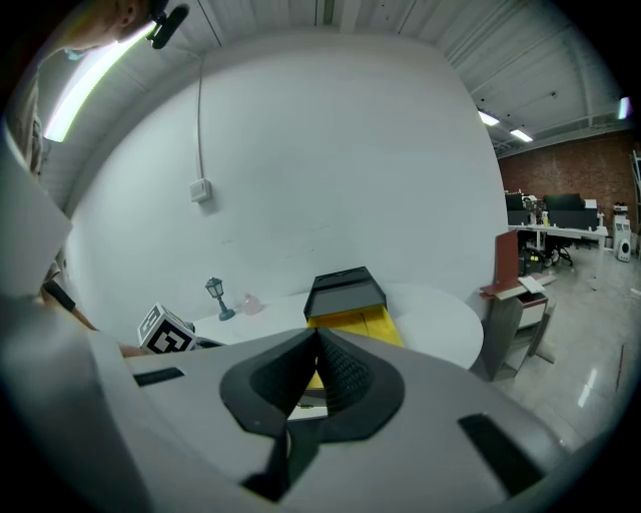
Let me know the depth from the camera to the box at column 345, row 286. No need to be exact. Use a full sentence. The camera sees the box at column 345, row 286 at a depth of 20 inches.
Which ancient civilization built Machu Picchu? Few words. The Inca
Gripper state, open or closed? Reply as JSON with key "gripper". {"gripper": "open"}
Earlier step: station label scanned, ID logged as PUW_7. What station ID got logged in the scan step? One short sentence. The logged station ID was PUW_7.
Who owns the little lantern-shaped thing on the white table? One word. Unknown
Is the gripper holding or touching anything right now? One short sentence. The gripper doesn't appear to be holding anything.
